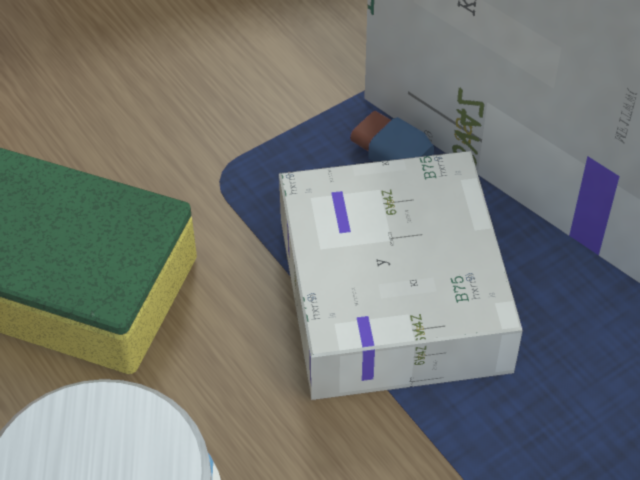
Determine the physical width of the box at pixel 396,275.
71 millimetres
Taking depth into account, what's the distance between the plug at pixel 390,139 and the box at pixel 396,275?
76 millimetres
